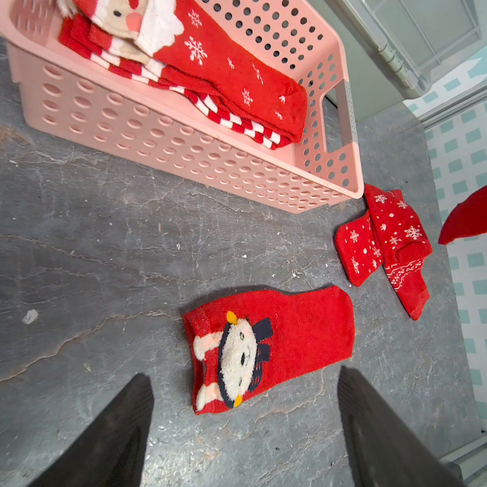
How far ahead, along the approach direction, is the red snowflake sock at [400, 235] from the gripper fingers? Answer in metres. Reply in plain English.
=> The forward distance from the fingertips along the tool axis to the red snowflake sock at [400, 235] is 0.340 metres.
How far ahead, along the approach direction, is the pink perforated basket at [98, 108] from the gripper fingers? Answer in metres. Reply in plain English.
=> The forward distance from the fingertips along the tool axis to the pink perforated basket at [98, 108] is 0.117 metres.
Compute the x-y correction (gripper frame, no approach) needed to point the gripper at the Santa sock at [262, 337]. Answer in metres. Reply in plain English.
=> To center the Santa sock at [262, 337] on the tool axis, the gripper moves 0.018 metres right and 0.103 metres down.
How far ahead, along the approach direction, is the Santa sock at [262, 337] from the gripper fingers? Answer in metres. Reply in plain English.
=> The forward distance from the fingertips along the tool axis to the Santa sock at [262, 337] is 0.122 metres.
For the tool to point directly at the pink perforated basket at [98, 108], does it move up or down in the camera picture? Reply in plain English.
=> For pointing at the pink perforated basket at [98, 108], the required shift in the wrist image is up.
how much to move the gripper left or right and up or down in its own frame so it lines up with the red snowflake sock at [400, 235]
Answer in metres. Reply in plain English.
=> To center the red snowflake sock at [400, 235] on the tool axis, the gripper moves 0.260 metres right and 0.115 metres down.
